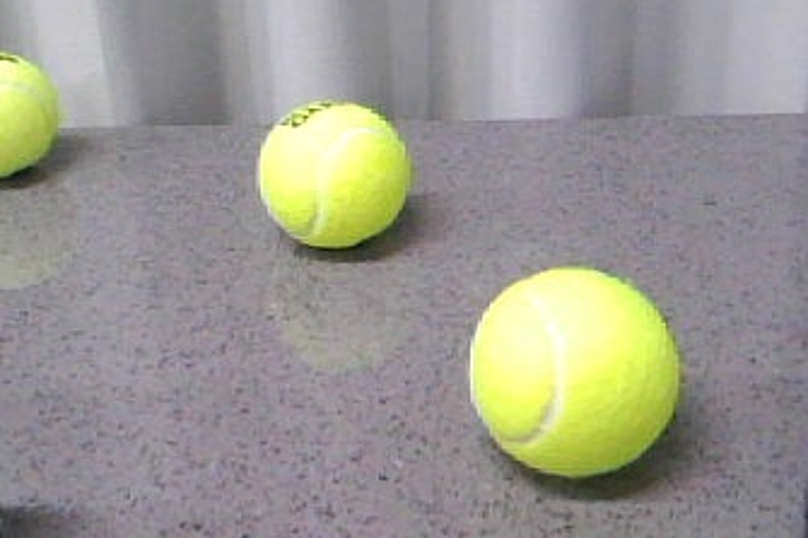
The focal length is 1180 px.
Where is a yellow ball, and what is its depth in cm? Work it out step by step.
Position in the image: (575, 360)
Opposite edges: (471, 372), (678, 372)
Size in pixels = 678 - 471 = 207 px
True size ≈ 6.6 cm
Distance = focal length * true size / size in pixels = 1180 * 6.6 / 207 = 37.6 cm
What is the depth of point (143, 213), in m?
0.595
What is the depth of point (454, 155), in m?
0.648
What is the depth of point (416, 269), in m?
0.531
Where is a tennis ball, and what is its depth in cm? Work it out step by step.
Position in the image: (334, 167)
Opposite edges: (259, 174), (411, 174)
Size in pixels = 411 - 259 = 152 px
True size ≈ 6.9 cm
Distance = focal length * true size / size in pixels = 1180 * 6.9 / 152 = 53.6 cm
